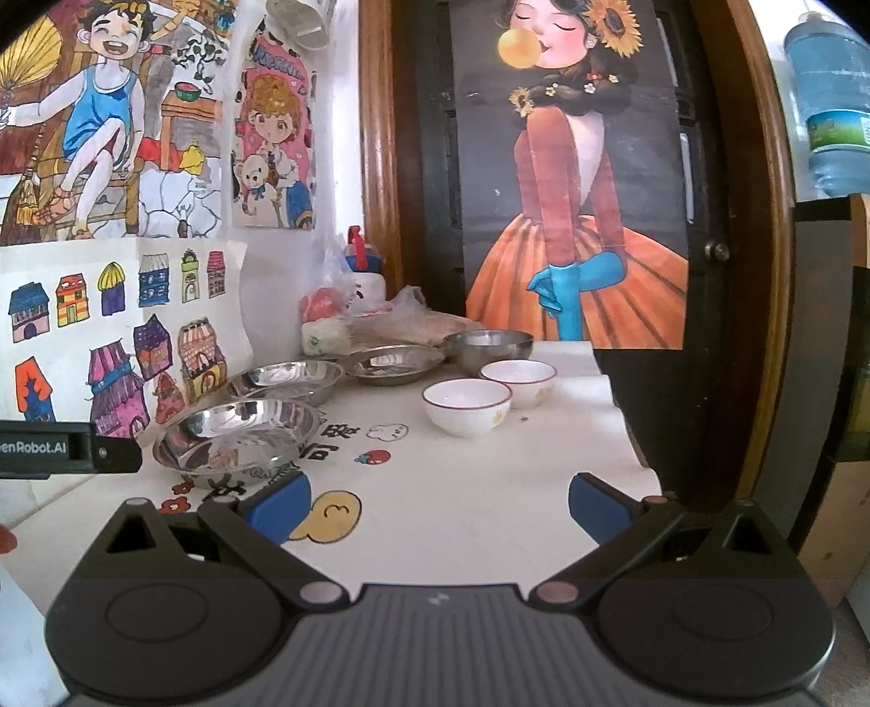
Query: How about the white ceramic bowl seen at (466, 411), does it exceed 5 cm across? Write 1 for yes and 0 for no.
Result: 1
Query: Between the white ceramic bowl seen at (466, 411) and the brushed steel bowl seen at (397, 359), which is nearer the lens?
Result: The white ceramic bowl.
